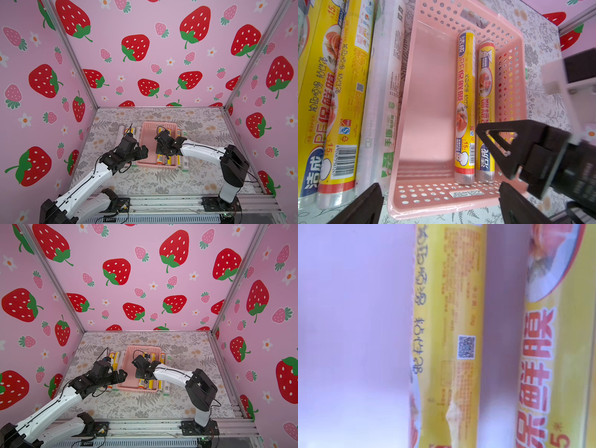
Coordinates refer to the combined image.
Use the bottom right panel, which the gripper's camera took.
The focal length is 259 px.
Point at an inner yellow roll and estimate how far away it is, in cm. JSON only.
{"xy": [447, 333], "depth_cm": 12.8}
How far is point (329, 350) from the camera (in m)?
0.20
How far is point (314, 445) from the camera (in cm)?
20.6
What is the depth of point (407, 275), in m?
0.18
